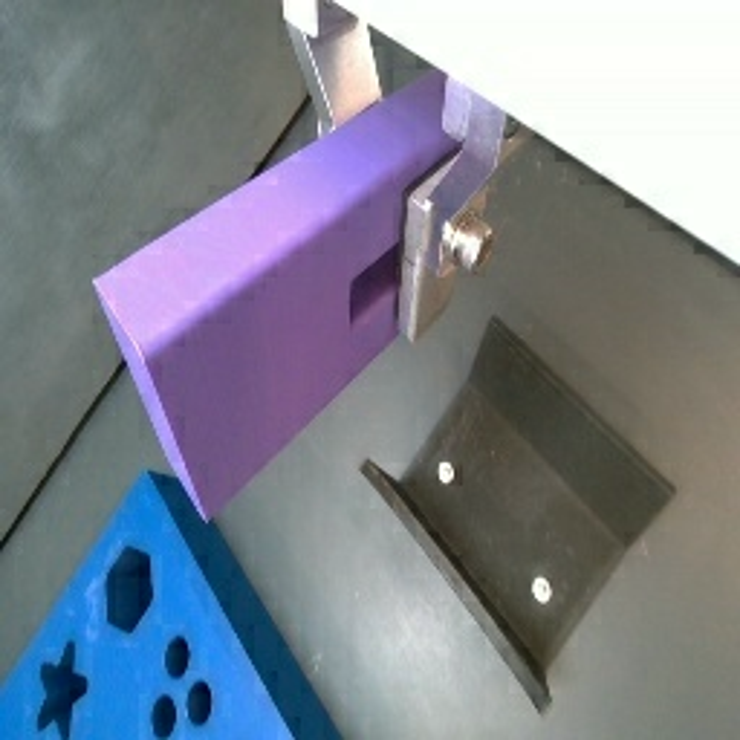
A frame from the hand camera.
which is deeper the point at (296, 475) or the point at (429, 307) The point at (296, 475)
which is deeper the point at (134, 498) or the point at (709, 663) The point at (134, 498)
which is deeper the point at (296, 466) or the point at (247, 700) The point at (296, 466)
